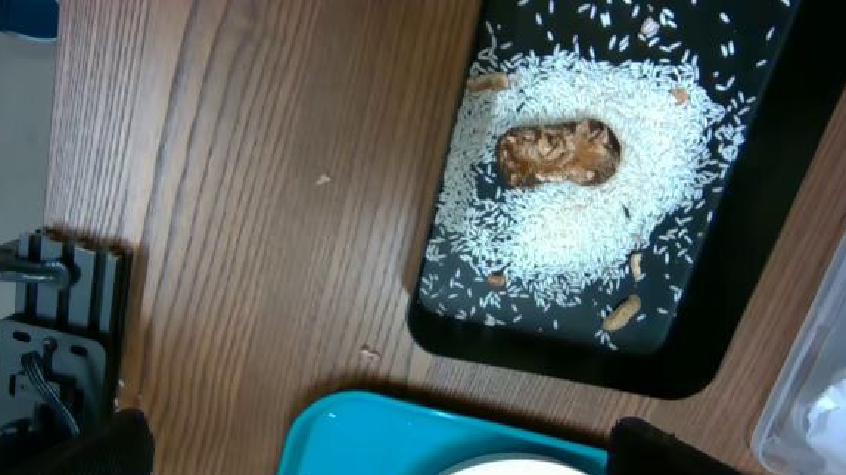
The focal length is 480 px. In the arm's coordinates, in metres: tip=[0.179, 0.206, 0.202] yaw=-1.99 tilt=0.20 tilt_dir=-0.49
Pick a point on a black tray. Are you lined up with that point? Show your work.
Black tray: pixel (666, 368)
Going straight down, the gripper lands at: (375, 233)
Gap right in the picture: about 0.189 m
Gap up in the picture: about -0.083 m
Picture right, in the arm's axes = (cos(yaw), sin(yaw)) = (cos(-1.99), sin(-1.99)) = (-0.407, -0.913)
Picture up, in the arm's axes = (-sin(yaw), cos(yaw)) = (0.913, -0.407)
Move = gap right * picture right + gap up * picture up = 0.189 * (-0.407, -0.913) + (-0.083) * (0.913, -0.407) = (-0.153, -0.139) m
New position = tip + move = (0.179, 0.206) + (-0.153, -0.139) = (0.026, 0.067) m
Distance to move = sqrt((-0.153)^2 + (-0.139)^2) = 0.207 m
Lined up (within 0.02 m)? 0.207 >= 0.02, so no
